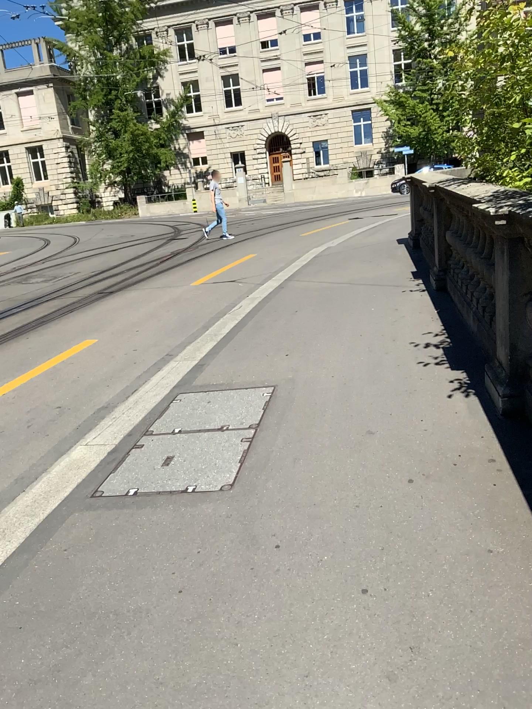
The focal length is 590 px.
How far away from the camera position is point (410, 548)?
2.14 m

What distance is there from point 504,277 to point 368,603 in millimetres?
1912

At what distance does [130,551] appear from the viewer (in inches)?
93.4

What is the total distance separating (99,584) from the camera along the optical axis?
86.1 inches

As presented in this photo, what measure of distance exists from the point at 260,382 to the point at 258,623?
2.27 metres

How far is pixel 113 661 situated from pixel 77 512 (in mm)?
1035

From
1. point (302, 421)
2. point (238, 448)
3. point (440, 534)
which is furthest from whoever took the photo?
point (302, 421)

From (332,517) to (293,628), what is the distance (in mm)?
611

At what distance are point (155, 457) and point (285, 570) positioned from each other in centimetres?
132

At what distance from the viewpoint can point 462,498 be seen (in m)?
2.40

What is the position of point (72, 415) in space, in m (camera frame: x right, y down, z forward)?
(-1.38, 0.44, 4.18)

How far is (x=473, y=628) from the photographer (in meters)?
1.74

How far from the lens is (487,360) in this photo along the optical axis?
147 inches

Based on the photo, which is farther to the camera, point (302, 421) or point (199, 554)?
point (302, 421)

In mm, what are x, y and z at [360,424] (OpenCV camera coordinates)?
(505, 387, 3213)

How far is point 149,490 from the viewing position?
2.87 meters

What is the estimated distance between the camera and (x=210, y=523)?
8.17ft

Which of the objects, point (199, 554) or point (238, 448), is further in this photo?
point (238, 448)

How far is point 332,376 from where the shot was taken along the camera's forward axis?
395 centimetres

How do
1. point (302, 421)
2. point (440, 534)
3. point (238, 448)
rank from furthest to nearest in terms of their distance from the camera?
point (302, 421) > point (238, 448) > point (440, 534)

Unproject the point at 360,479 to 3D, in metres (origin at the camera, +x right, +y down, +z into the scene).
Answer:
(0.42, 0.57, 2.65)

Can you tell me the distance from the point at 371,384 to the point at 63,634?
2.32m

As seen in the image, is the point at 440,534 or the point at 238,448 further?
the point at 238,448
